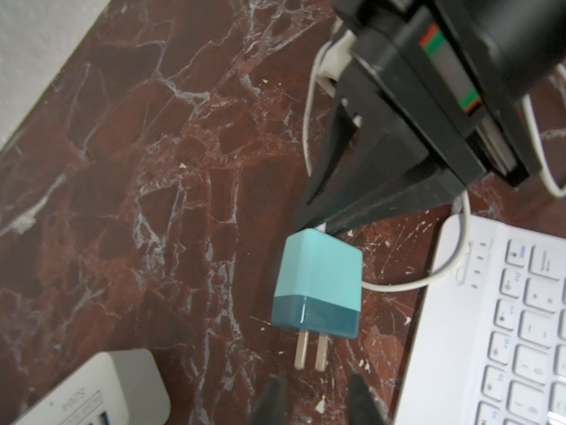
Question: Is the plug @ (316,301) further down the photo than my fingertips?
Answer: no

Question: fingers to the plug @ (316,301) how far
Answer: roughly 0.035 m

